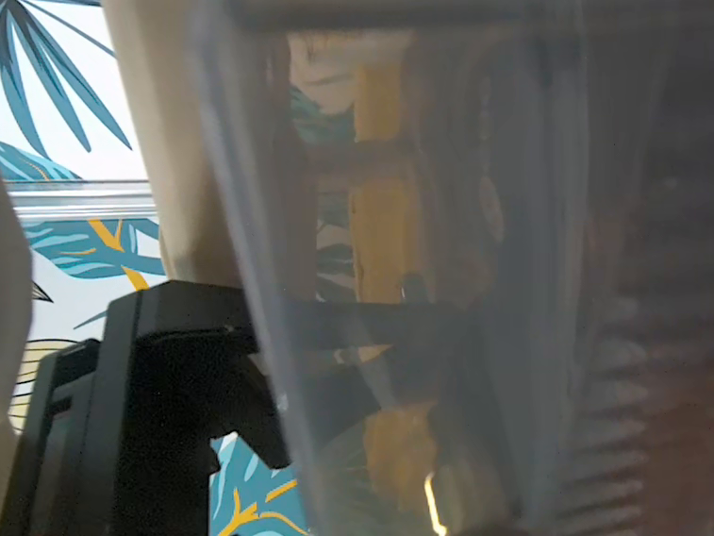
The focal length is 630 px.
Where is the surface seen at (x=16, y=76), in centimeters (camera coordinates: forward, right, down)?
(69.4, -31.4, -16.9)

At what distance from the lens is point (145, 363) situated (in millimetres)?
168

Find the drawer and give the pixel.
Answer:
(671,134)

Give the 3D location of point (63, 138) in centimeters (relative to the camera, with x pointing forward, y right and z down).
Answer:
(78.1, -30.8, -13.0)

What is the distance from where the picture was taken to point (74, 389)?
0.541 feet

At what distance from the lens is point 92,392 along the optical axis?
0.161 m

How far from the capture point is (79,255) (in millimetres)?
866

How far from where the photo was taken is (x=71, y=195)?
86.5 cm

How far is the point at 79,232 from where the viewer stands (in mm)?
875

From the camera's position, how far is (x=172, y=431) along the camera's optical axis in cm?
17.0

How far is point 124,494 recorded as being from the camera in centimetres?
14.2
